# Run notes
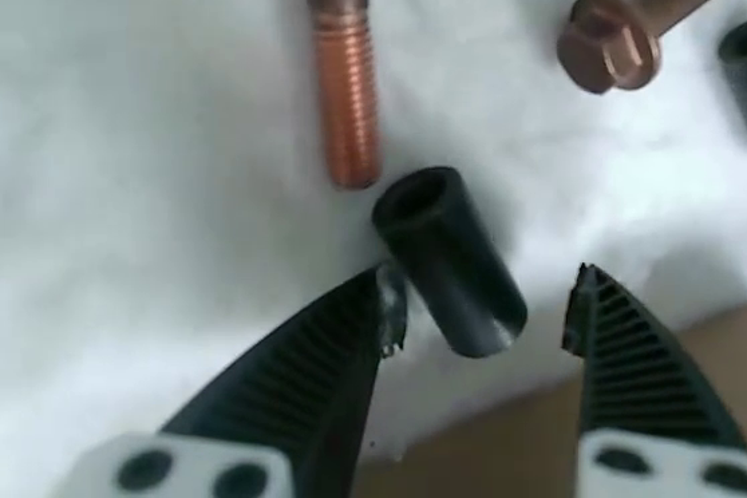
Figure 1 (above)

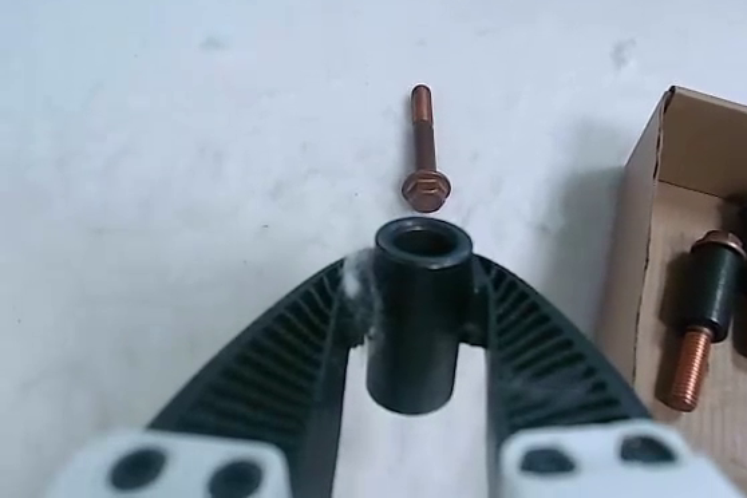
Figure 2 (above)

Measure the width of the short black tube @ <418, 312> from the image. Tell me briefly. Somewhere near 1.8 centimeters.
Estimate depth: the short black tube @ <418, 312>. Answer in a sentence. I'd estimate 11.6 centimeters.
